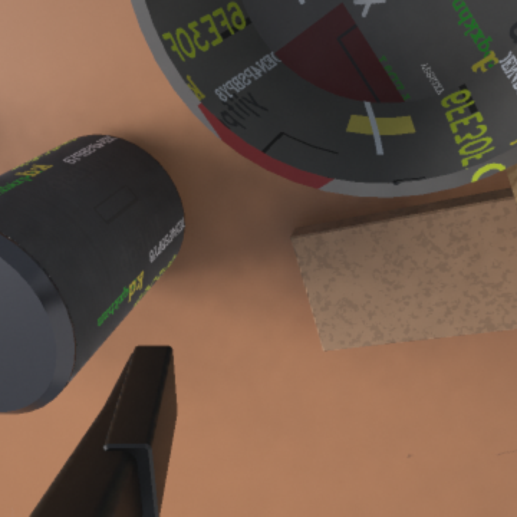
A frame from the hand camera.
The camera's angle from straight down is 28 degrees.
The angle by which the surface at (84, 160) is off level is 90 degrees.
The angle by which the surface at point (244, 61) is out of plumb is 20 degrees.
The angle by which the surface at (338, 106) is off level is 67 degrees.
